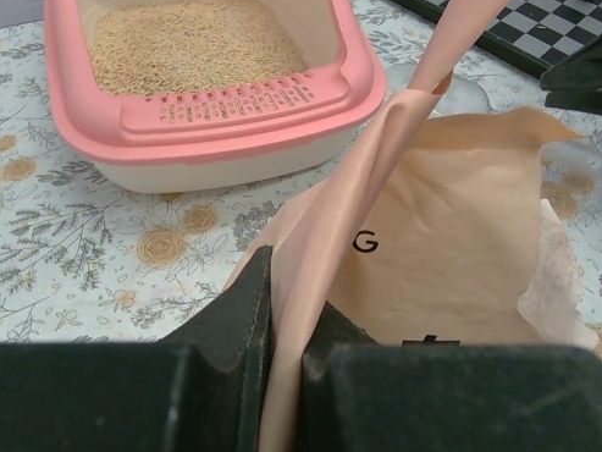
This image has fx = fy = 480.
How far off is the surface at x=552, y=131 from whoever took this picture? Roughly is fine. Its depth is about 13cm.
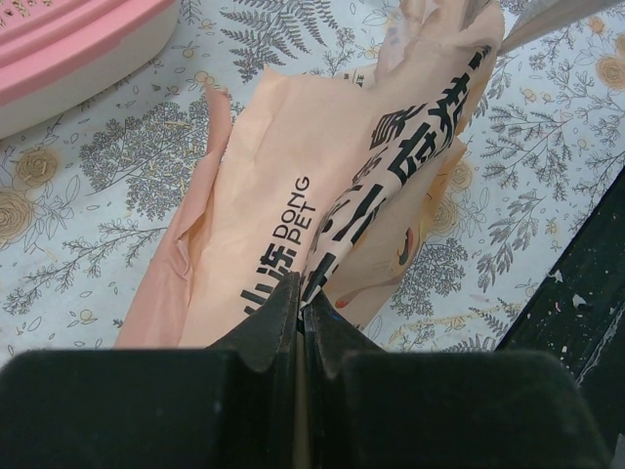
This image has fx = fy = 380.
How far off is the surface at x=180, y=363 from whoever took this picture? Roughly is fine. Its depth is about 3cm.
